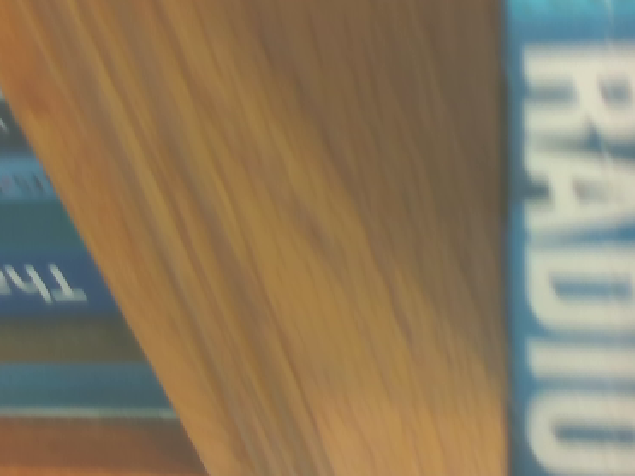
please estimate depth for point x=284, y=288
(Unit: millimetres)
216 millimetres
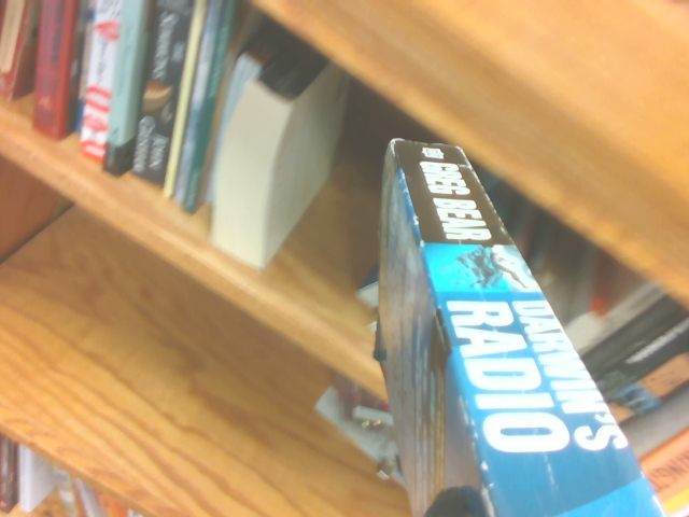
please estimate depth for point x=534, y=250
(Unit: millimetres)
502 millimetres
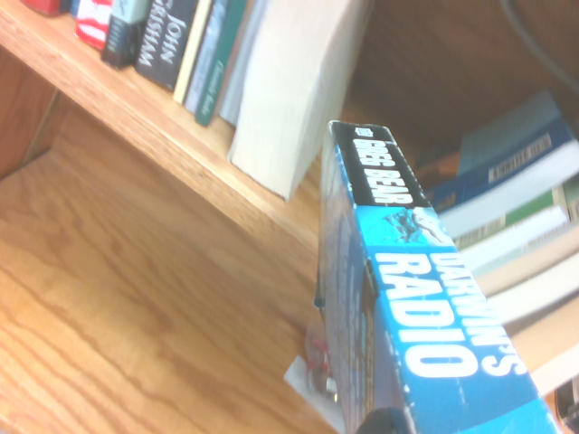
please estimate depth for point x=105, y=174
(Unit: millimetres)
760 millimetres
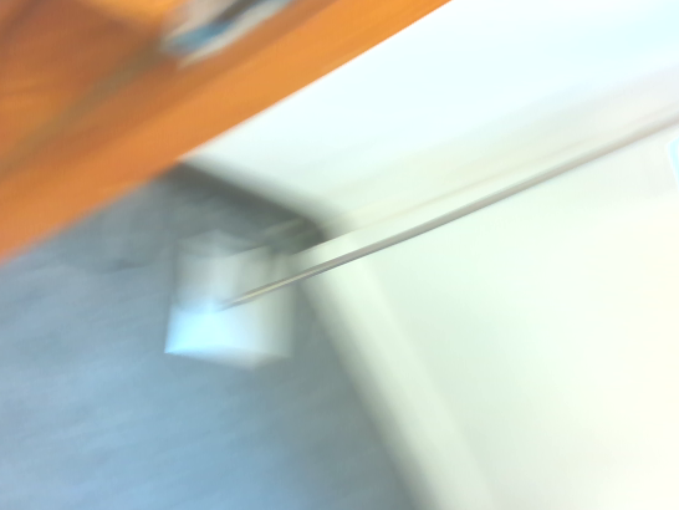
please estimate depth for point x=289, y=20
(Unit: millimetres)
360 millimetres
